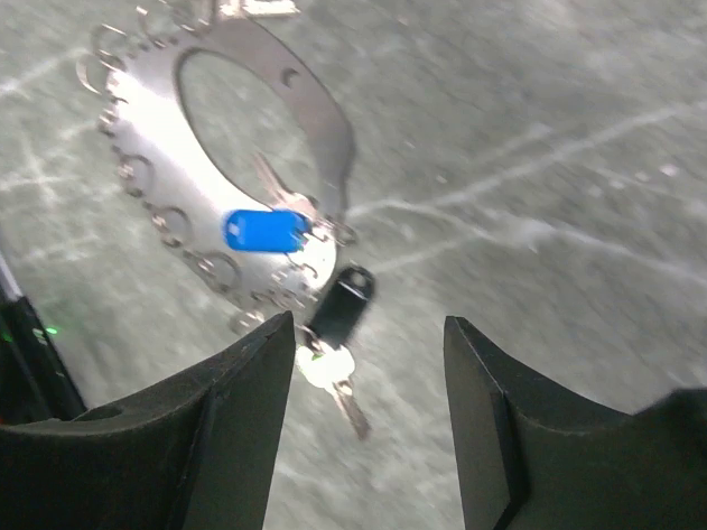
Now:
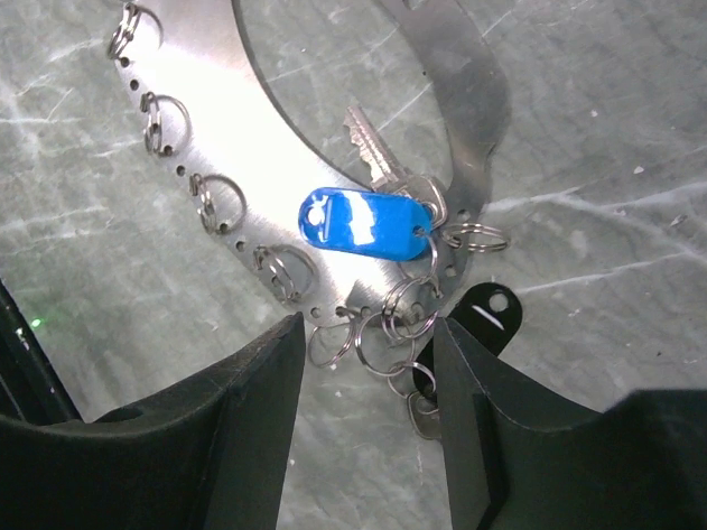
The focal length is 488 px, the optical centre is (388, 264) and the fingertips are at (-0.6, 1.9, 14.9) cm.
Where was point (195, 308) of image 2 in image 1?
[158, 303]
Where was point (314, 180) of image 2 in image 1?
[233, 205]
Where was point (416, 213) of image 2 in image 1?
[295, 220]
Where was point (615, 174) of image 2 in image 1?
[426, 183]
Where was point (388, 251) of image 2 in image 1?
[281, 249]
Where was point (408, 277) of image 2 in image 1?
[296, 266]
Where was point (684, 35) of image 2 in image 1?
[459, 89]
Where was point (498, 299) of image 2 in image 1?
[359, 278]
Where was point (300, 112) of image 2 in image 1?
[224, 160]
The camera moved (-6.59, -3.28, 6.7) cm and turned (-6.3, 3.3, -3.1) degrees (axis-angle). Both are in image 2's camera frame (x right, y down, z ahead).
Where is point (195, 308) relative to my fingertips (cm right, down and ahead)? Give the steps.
Match in image 1: (158, 303)
Lens distortion: small
Corrected for the turn = (158, 303) rotated by (6.3, -3.3, 3.1) degrees = (123, 236)
Disparity in x = 123 − 195 = -72 px
Pixels from centre = 123 − 388 = -265 px
Depth = (focal length × move right − pixels from centre × move ahead) ÷ disparity = (488 × (-6.59) − (-265) × 6.7) ÷ (-72) = (-3215.92 − (-1775.5)) ÷ (-72) = -1440.42 ÷ (-72) = 20.0 cm
Right of the camera = (x − centre x) × depth ÷ focal length = (195 − 388) × 20.0 ÷ 488 = -7.9 cm
Down from the camera = (y − centre y) × depth ÷ focal length = (308 − 264) × 20.0 ÷ 488 = 1.8 cm
From the fingertips = (right, down, depth) − fingertips = (-7.9, 1.8, 20.0) − (-0.6, 1.9, 14.9) = (-7.3, -0.1, 5.1) cm
Is that point where the fingertips would close? no
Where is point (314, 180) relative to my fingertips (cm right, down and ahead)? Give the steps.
Match in image 1: (233, 205)
Lens distortion: small
Corrected for the turn = (233, 205) rotated by (6.3, -3.3, 3.1) degrees = (203, 138)
Disparity in x = 203 − 314 = -111 px
Pixels from centre = 203 − 388 = -185 px
Depth = (focal length × move right − pixels from centre × move ahead) ÷ disparity = (488 × (-6.59) − (-185) × 6.7) ÷ (-111) = (-3215.92 − (-1239.5)) ÷ (-111) = -1976.42 ÷ (-111) = 17.8 cm
Right of the camera = (x − centre x) × depth ÷ focal length = (314 − 388) × 17.8 ÷ 488 = -2.7 cm
Down from the camera = (y − centre y) × depth ÷ focal length = (180 − 264) × 17.8 ÷ 488 = -3.1 cm
From the fingertips = (right, down, depth) − fingertips = (-2.7, -3.1, 17.8) − (-0.6, 1.9, 14.9) = (-2.1, -5.0, 2.9) cm
Is that point where the fingertips would close? no
